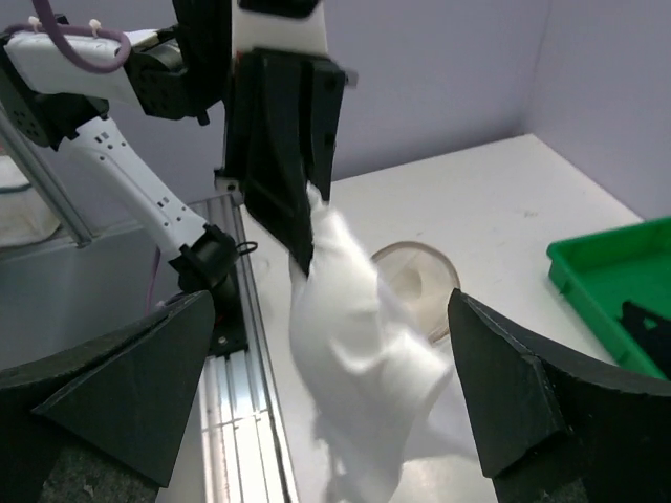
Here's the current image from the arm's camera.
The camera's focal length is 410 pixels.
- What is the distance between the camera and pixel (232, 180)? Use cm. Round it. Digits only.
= 27
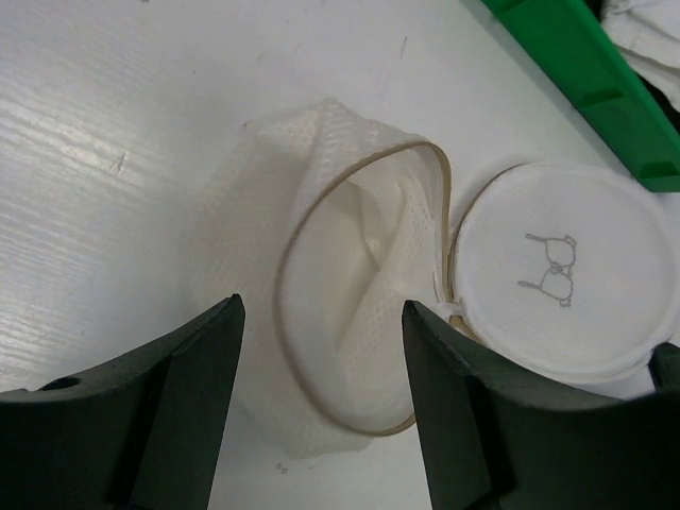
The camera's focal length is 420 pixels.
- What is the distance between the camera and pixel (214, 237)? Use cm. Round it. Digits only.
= 24
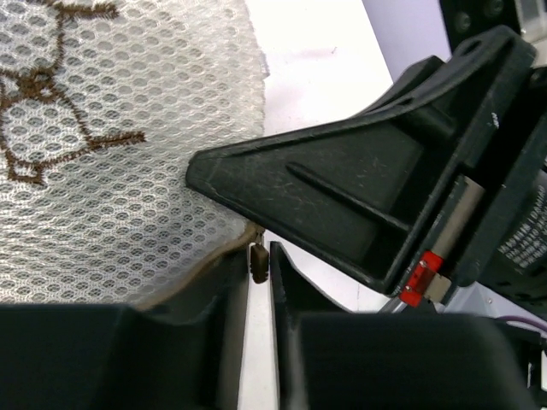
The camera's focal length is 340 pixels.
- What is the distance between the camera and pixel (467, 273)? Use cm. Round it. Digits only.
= 11
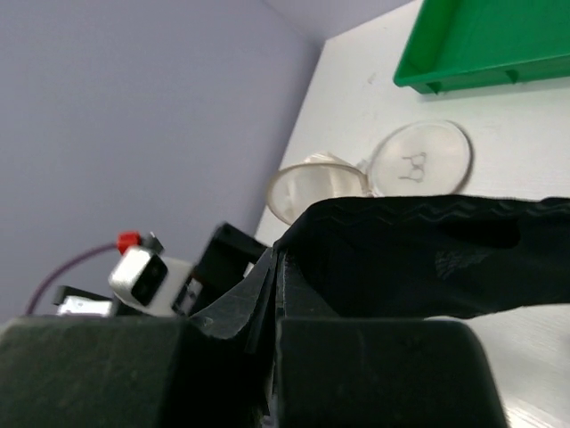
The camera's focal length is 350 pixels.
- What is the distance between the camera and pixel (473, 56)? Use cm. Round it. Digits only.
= 56
